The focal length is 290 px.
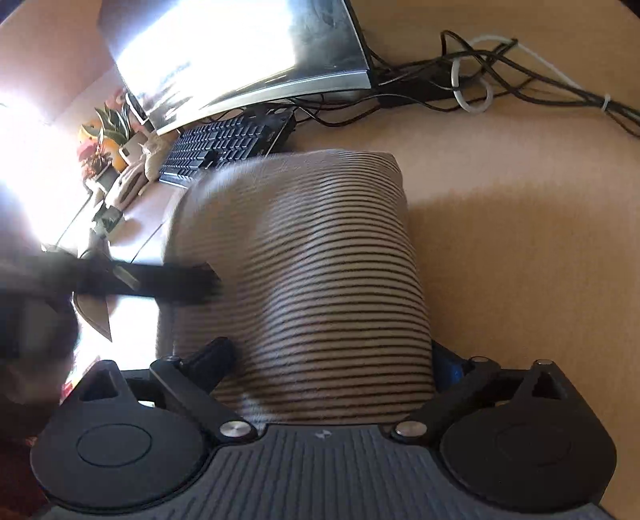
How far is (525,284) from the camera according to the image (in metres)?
0.152

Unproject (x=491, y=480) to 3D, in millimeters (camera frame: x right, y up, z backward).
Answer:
(29, -38, -34)

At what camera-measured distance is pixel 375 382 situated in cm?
9.5

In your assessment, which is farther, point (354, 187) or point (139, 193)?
point (139, 193)

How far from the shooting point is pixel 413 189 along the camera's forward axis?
0.243 meters

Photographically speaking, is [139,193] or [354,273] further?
[139,193]

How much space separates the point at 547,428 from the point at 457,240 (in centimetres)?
16.6

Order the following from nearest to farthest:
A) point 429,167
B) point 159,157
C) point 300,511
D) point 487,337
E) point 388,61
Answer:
point 300,511 < point 487,337 < point 429,167 < point 388,61 < point 159,157

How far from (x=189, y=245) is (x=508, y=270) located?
199 mm

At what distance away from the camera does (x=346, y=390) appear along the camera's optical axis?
0.313 feet

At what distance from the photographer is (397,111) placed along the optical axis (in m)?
0.346

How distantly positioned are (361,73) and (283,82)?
0.369ft

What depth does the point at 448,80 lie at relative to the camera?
30.5 cm

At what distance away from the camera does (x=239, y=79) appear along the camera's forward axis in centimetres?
32.0

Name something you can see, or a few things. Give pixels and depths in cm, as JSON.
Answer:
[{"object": "curved monitor", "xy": [240, 52], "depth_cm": 27.8}, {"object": "black keyboard", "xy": [224, 144], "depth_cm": 40.7}, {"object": "light wooden desk", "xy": [520, 248], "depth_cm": 16.7}]

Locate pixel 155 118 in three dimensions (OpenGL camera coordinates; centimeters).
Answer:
(-45.6, 38.5, -61.3)

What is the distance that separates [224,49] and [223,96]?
0.087 metres

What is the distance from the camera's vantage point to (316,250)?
123mm
